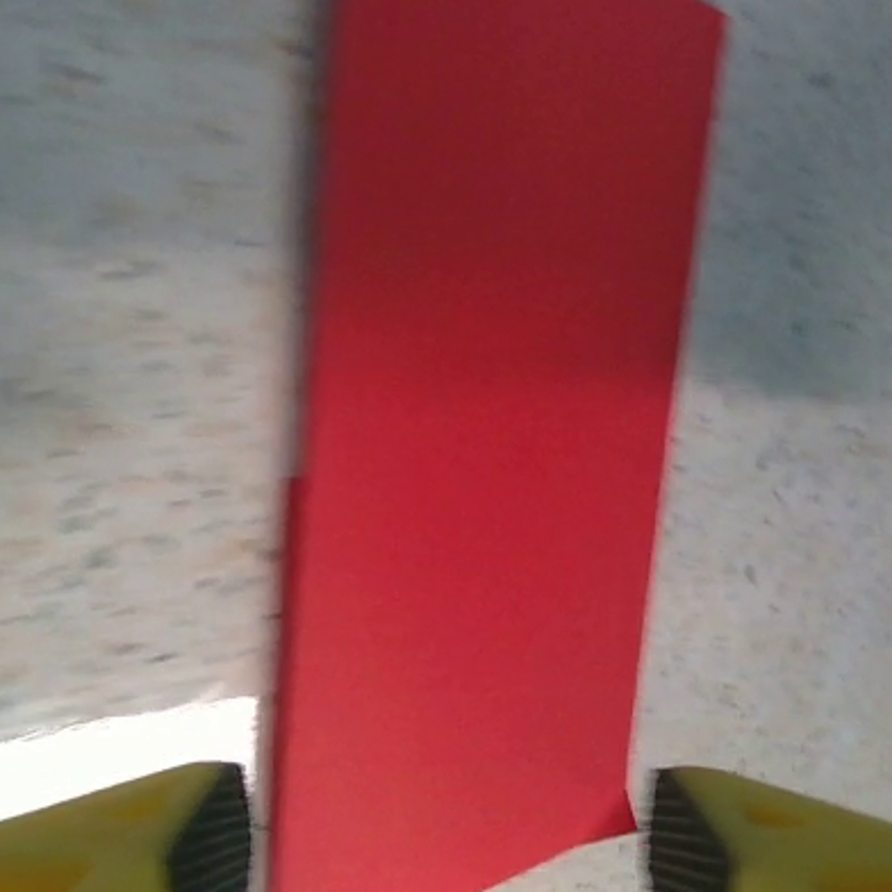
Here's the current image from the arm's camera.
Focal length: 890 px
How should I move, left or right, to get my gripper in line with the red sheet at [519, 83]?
right
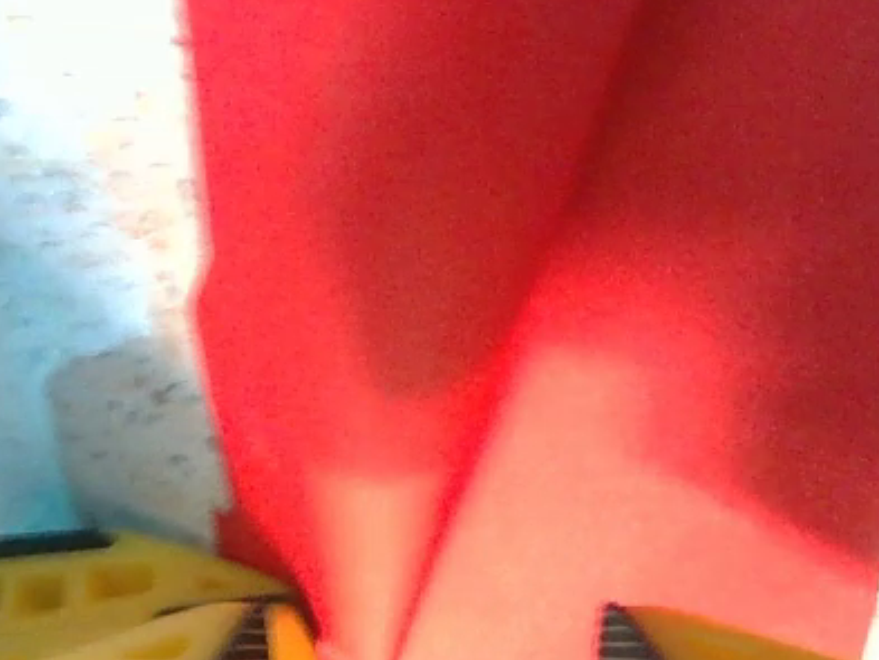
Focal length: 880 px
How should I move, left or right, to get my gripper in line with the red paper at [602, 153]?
right
